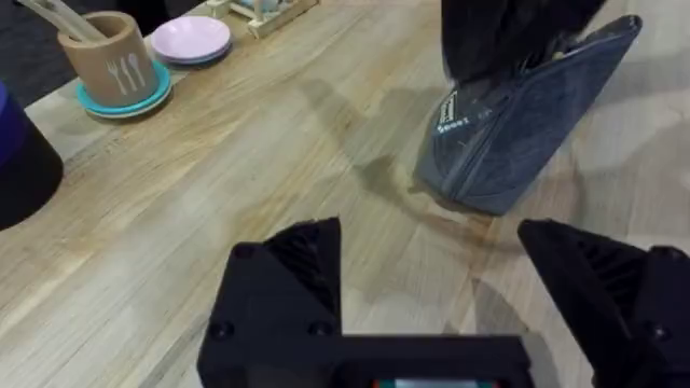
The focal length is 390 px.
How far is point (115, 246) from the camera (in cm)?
27.6
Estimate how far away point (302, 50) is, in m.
0.425
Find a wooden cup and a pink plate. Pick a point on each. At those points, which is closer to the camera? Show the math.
Wooden cup: at (111, 63), depth ≈ 31.2 cm
Pink plate: at (192, 37), depth ≈ 41.4 cm
Compare the depths: 31.2 < 41.4
Closer: wooden cup
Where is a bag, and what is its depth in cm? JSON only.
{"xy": [507, 118], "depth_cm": 26.4}
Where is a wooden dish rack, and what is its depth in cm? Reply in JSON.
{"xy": [266, 21], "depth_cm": 43.1}
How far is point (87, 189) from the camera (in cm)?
30.5
